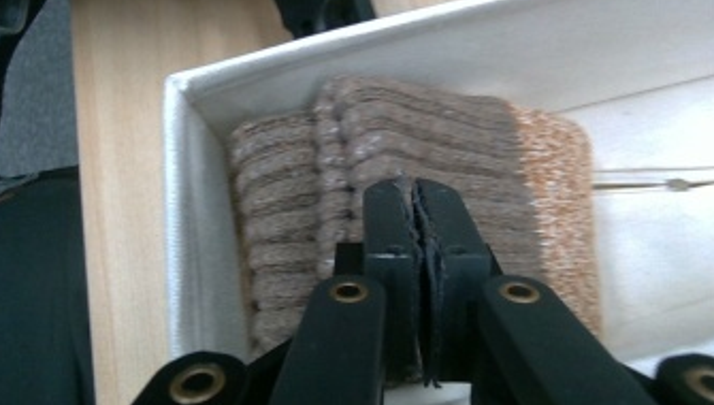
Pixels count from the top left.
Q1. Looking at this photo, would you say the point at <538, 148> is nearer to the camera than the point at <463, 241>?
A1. No

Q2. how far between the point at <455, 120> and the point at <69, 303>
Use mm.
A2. ~258 mm

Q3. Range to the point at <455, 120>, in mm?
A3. ~146 mm

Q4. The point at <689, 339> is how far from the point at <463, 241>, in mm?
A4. ~170 mm

